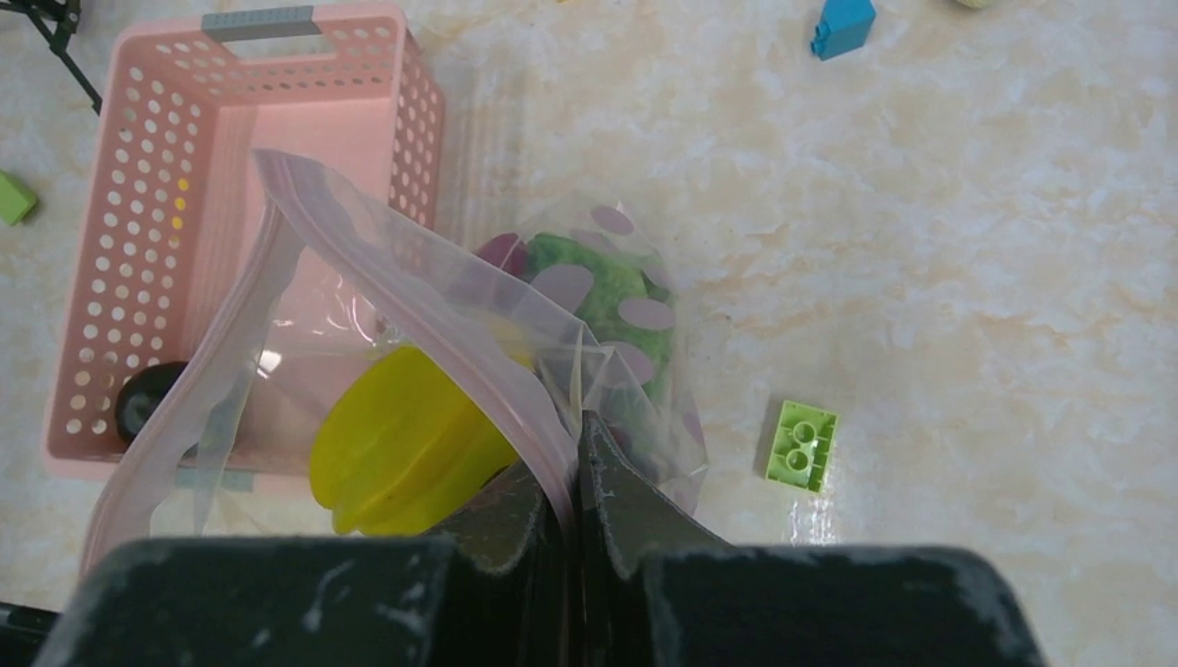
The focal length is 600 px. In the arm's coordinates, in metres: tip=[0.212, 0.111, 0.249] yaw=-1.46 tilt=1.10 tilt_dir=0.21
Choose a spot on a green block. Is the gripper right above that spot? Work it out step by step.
Green block: pixel (807, 424)
Going straight down, the gripper lands at: (573, 420)
Error right in the image ≈ 0.095 m
Error up in the image ≈ 0.016 m
Image right, in the arm's axes = (cos(yaw), sin(yaw)) = (cos(-1.46), sin(-1.46)) = (0.111, -0.994)
Image up, in the arm's axes = (-sin(yaw), cos(yaw)) = (0.994, 0.111)
Move = error right × image right + error up × image up = 0.095 × (0.111, -0.994) + 0.016 × (0.994, 0.111) = (0.026, -0.093) m
Target = tip + move = (0.212, 0.111) + (0.026, -0.093) = (0.238, 0.018) m
Length of the move = √(0.026² + (-0.093)²) = 0.097 m
Lined up (within 0.02 m)? 0.097 ≥ 0.02, so no
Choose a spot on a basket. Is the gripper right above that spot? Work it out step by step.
Basket: pixel (341, 107)
Going straight down, the gripper lands at: (573, 420)
Error right in the image ≈ -0.226 m
Error up in the image ≈ 0.257 m
Image right, in the arm's axes = (cos(yaw), sin(yaw)) = (cos(-1.46), sin(-1.46)) = (0.111, -0.994)
Image up, in the arm's axes = (-sin(yaw), cos(yaw)) = (0.994, 0.111)
Move = error right × image right + error up × image up = -0.226 × (0.111, -0.994) + 0.257 × (0.994, 0.111) = (0.230, 0.253) m
Target = tip + move = (0.212, 0.111) + (0.230, 0.253) = (0.442, 0.364) m
Length of the move = √(0.230² + 0.253²) = 0.342 m
Lined up (within 0.02 m)? 0.342 ≥ 0.02, so no
